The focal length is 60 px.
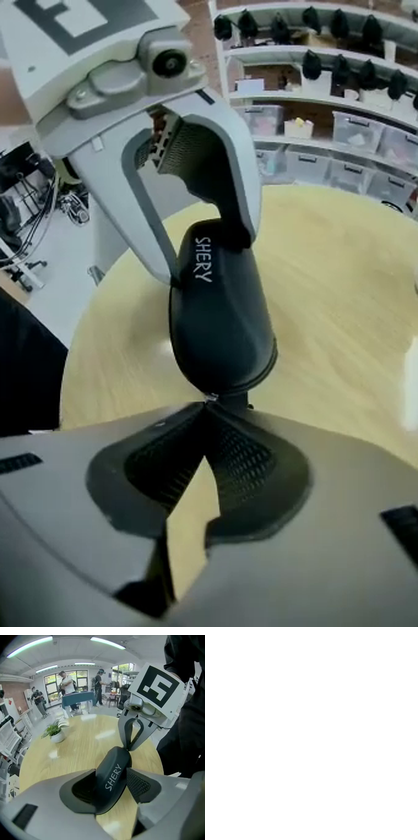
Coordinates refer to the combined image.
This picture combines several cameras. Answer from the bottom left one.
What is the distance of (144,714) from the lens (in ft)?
0.366

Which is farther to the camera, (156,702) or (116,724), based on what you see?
(116,724)

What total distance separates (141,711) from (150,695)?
4.1 cm

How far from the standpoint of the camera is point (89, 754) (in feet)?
0.633

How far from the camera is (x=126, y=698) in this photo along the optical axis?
159.0cm

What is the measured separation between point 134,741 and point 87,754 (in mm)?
151

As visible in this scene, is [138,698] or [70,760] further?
[70,760]

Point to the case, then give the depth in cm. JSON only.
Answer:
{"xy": [113, 776], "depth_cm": 9.2}

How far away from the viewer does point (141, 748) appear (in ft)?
0.668

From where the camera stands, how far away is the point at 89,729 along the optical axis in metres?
0.292

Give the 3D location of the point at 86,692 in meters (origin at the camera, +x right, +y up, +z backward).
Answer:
(-0.457, 1.198, -1.424)

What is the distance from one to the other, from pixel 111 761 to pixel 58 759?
18.3 centimetres

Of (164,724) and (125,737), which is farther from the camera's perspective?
(125,737)

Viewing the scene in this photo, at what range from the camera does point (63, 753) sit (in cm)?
19.6

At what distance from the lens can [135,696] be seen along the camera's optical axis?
0.095 m

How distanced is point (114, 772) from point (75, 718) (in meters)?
0.400

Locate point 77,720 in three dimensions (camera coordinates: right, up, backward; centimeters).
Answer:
(-15.7, 10.8, -36.4)

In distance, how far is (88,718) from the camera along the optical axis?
37.3cm
